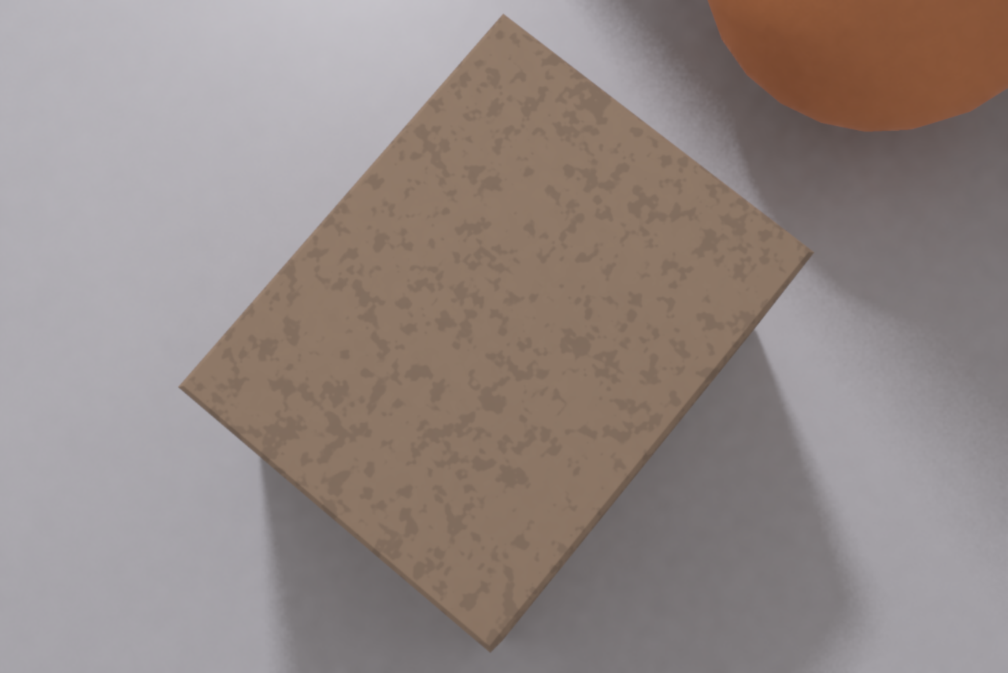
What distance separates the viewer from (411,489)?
0.760 ft

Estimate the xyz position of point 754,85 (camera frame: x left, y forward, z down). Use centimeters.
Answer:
(-5.6, 31.4, -5.6)

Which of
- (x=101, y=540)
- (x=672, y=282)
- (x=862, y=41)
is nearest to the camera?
(x=672, y=282)

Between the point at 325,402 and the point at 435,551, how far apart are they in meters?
0.031

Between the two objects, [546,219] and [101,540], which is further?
[101,540]

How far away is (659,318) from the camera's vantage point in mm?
236

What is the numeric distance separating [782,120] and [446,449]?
0.413 feet

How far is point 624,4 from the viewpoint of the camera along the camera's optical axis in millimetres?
318

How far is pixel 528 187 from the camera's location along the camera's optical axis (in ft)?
0.789

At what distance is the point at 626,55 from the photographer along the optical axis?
0.316m

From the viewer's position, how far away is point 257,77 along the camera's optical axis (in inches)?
12.50

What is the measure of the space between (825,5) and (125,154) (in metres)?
0.156

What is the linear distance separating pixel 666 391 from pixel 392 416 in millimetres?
46

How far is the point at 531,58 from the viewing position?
0.245 m

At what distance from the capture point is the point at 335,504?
231 millimetres

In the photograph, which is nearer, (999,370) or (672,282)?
(672,282)

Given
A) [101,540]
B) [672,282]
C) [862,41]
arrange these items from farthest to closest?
[101,540]
[862,41]
[672,282]

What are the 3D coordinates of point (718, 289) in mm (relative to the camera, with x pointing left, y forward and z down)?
(-36, 236, -8)

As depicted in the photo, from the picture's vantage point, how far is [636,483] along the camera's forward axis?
298mm

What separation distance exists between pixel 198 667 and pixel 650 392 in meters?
0.122

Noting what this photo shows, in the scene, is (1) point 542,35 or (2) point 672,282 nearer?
(2) point 672,282

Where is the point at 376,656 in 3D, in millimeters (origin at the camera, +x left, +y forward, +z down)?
(26, 293, 67)

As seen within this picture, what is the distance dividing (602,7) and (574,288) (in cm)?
10.5
